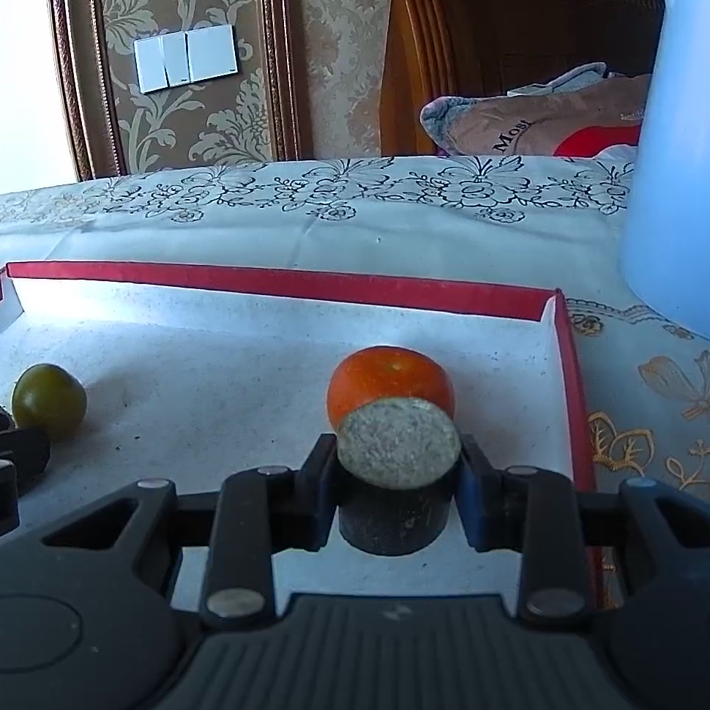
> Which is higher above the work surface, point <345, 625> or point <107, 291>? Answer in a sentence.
Point <345, 625> is higher.
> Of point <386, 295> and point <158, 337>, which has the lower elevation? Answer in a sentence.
It's point <158, 337>.
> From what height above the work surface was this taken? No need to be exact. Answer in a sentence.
It's 15 centimeters up.
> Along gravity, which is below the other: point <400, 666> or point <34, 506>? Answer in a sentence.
Point <34, 506> is lower.
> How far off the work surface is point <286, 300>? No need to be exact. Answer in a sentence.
It's 2 centimeters up.
